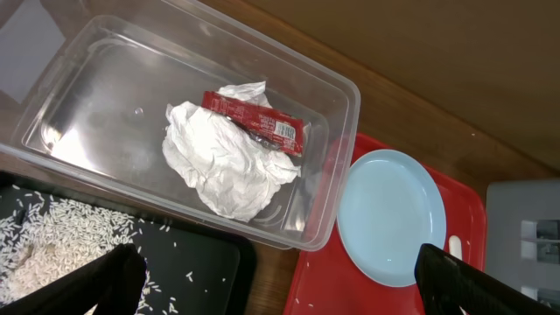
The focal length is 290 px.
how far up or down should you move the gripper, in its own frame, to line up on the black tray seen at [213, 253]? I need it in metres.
0.162 down
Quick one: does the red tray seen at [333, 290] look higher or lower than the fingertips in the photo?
lower
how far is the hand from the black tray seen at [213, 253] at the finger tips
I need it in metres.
0.244
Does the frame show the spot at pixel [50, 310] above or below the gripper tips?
below
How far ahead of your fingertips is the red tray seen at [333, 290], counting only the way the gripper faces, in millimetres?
175
